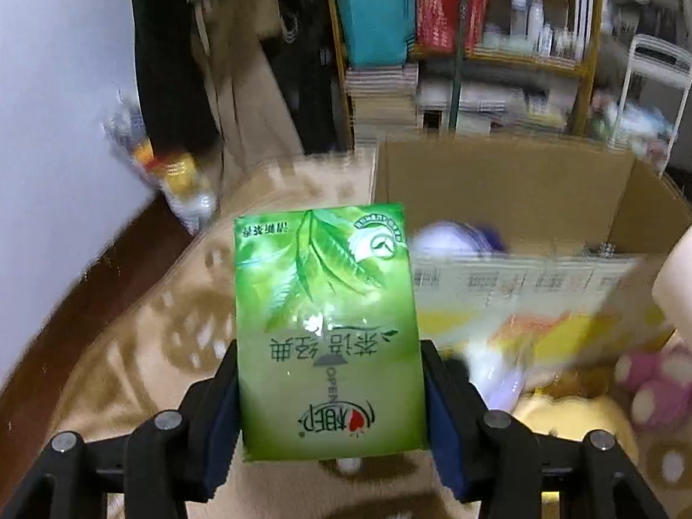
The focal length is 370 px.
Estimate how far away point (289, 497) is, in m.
0.20
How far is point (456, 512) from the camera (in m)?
0.18
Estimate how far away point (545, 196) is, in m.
0.30
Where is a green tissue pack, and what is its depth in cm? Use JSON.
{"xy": [329, 331], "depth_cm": 9.8}
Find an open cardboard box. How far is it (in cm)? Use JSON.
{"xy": [530, 200], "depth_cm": 31.1}
